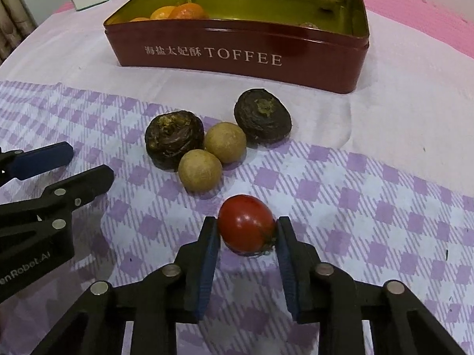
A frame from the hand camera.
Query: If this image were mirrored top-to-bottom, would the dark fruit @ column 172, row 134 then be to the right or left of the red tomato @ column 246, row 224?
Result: left
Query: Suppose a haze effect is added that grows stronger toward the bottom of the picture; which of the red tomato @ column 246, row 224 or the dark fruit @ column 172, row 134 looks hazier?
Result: the red tomato
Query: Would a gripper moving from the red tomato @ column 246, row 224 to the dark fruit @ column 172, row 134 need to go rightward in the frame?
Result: no
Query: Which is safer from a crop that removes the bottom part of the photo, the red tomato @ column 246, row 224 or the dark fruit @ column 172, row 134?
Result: the dark fruit
